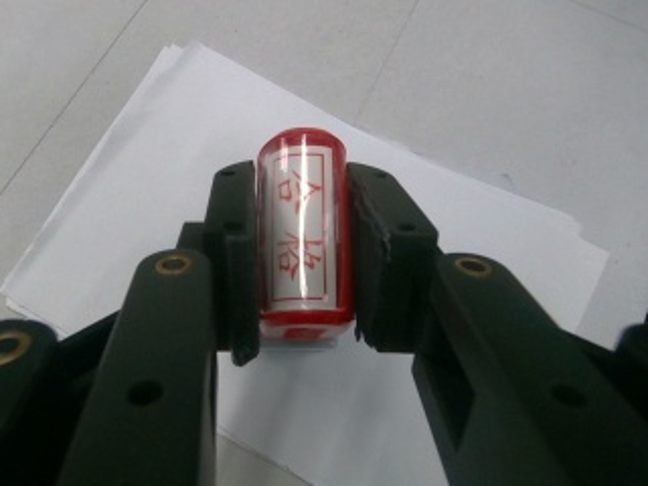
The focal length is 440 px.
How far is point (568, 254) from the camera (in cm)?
14.1
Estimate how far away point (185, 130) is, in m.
0.149
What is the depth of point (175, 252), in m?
0.083
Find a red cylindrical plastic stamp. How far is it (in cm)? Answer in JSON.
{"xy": [302, 211], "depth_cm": 10.2}
